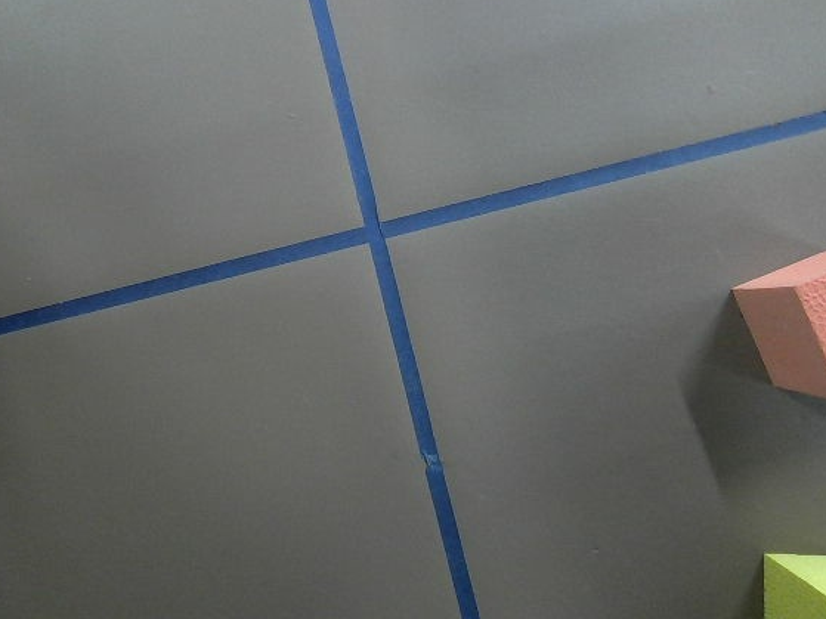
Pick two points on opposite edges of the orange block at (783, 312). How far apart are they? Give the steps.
Physical size ≈ 6.5 cm
Endpoints: (783, 268), (783, 387)
Apparent size = 387 - 268 = 119 px
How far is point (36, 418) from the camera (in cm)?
40.5
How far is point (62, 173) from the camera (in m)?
0.410
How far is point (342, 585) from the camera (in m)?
0.392
